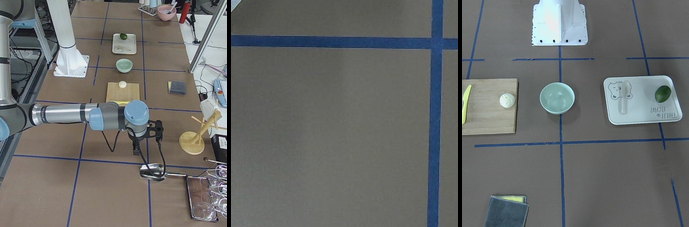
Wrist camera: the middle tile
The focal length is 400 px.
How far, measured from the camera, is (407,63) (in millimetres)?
346

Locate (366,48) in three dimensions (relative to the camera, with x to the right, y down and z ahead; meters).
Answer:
(0.020, -0.058, 0.349)

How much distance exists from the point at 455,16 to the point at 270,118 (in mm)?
187

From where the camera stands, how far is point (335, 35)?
0.352 meters

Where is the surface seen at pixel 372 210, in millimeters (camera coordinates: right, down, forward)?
(26, 87, 367)

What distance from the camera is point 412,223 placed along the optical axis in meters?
0.363

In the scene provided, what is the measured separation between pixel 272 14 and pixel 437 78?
0.513 ft

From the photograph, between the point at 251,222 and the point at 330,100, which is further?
the point at 251,222

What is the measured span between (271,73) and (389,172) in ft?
0.452

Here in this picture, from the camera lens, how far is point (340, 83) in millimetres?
356

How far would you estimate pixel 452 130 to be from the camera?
0.348 meters

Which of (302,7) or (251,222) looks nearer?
(302,7)

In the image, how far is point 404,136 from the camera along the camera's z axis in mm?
354

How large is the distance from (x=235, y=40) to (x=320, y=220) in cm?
17.9

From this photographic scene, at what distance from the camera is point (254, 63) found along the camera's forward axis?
364mm

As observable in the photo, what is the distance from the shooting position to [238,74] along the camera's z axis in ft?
1.206

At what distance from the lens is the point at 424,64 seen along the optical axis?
344 millimetres

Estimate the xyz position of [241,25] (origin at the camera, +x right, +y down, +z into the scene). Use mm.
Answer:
(-91, -78, 362)

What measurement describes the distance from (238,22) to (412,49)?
0.157 metres

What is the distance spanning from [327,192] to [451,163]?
11.5 cm

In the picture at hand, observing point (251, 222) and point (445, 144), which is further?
point (251, 222)
